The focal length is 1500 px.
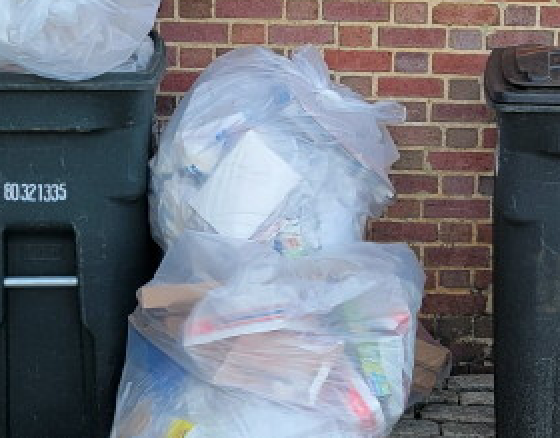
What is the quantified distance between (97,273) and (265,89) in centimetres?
69

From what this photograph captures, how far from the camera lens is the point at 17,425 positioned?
425 cm

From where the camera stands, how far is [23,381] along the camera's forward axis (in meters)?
4.21

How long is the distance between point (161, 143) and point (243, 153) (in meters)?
0.29

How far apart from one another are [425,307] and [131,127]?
1.39 m

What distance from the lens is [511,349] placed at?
4092 mm

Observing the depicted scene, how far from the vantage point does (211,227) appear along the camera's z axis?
12.9ft

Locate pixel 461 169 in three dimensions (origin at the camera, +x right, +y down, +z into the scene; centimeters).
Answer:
(59, -16, 486)

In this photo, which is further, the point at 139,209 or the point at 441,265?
the point at 441,265

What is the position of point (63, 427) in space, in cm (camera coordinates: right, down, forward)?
(-61, 58, 426)

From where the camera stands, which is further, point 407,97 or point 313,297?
point 407,97

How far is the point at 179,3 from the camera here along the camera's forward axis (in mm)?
4775

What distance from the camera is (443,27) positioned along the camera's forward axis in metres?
4.75

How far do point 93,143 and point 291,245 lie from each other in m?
0.60

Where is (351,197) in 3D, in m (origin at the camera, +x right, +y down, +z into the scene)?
(0.19, -0.06, 4.09)

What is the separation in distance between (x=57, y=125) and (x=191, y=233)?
457 mm

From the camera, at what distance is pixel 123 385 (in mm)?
3973

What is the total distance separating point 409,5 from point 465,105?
37 cm

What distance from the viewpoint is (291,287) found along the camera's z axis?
12.4 feet

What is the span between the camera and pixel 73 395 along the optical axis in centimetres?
423

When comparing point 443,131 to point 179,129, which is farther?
point 443,131
